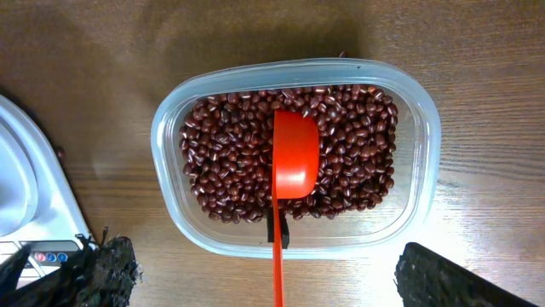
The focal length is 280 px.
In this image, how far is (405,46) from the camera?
0.19 meters

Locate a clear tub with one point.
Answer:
[422, 170]

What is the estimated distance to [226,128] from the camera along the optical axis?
0.561 feet

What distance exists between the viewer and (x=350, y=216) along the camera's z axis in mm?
245

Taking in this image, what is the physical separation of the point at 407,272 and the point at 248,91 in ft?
0.40

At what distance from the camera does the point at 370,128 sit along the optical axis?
17.2 centimetres

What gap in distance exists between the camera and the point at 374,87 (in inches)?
6.33

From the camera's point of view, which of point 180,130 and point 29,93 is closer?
point 180,130

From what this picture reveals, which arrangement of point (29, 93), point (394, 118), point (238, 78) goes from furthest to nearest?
point (29, 93)
point (394, 118)
point (238, 78)

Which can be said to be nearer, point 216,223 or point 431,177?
point 431,177

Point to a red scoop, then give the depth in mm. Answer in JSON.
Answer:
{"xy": [293, 162], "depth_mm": 165}

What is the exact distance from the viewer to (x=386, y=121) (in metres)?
0.17

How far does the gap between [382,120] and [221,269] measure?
0.22 meters

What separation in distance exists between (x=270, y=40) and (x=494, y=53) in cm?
15.5

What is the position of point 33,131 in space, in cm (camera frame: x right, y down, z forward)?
(-20.6, -1.8, 23.8)

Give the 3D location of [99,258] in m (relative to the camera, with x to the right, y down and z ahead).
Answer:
(-0.047, 0.029, 0.076)

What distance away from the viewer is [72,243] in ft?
0.91

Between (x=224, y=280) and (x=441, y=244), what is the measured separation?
0.22m

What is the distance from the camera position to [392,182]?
183 millimetres

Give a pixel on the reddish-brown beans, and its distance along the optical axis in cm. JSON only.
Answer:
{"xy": [230, 162], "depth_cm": 18.1}
